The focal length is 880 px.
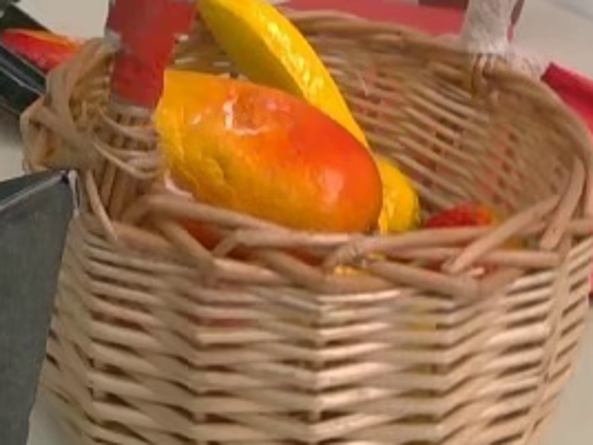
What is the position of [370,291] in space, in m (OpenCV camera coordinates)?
(0.019, 0.017, 0.226)

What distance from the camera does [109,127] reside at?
224 millimetres

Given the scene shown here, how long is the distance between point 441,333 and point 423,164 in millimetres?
163

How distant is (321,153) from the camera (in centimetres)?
27.6

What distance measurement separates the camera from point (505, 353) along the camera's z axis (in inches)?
9.96

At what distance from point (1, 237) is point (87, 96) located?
0.231 meters

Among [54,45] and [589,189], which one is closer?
[589,189]

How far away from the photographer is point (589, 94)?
58.3 centimetres

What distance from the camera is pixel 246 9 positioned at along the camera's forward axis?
34.1 cm

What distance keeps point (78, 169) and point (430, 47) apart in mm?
187

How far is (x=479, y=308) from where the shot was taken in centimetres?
23.7

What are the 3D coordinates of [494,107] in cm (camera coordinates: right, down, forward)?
(8.1, -4.8, 35.9)

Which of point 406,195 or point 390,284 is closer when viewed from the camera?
point 390,284

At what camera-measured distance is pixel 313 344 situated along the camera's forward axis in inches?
9.08

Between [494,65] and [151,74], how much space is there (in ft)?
0.601

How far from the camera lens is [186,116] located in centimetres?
26.9

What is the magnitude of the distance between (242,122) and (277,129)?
0.46 inches

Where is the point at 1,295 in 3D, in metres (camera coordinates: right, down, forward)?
(-0.026, 0.006, 0.079)

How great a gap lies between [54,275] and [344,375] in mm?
148

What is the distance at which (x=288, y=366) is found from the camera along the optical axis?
9.20 inches
